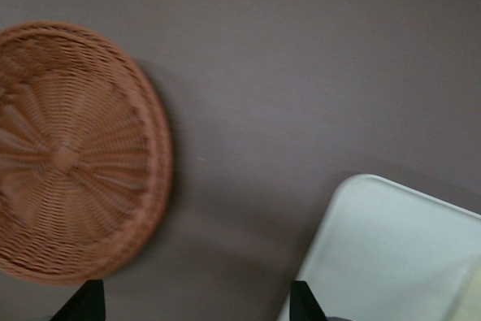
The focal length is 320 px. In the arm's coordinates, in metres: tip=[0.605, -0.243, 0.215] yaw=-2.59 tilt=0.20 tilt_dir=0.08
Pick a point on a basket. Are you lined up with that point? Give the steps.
Basket: pixel (59, 154)
Going straight down, the gripper lands at: (244, 215)
Gap right in the picture ≈ -0.232 m
Gap up in the picture ≈ 0.073 m
Picture right, in the arm's axes = (cos(yaw), sin(yaw)) = (cos(-2.59), sin(-2.59)) = (-0.852, -0.524)
Picture up, in the arm's axes = (-sin(yaw), cos(yaw)) = (0.524, -0.852)
Move = gap right × picture right + gap up × picture up = -0.232 × (-0.852, -0.524) + 0.073 × (0.524, -0.852) = (0.236, 0.059) m
Goal = tip + move = (0.605, -0.243) + (0.236, 0.059) = (0.841, -0.184) m
Length of the move = √(0.236² + 0.059²) = 0.243 m
Lined up (within 0.02 m)? 0.243 ≥ 0.02, so no
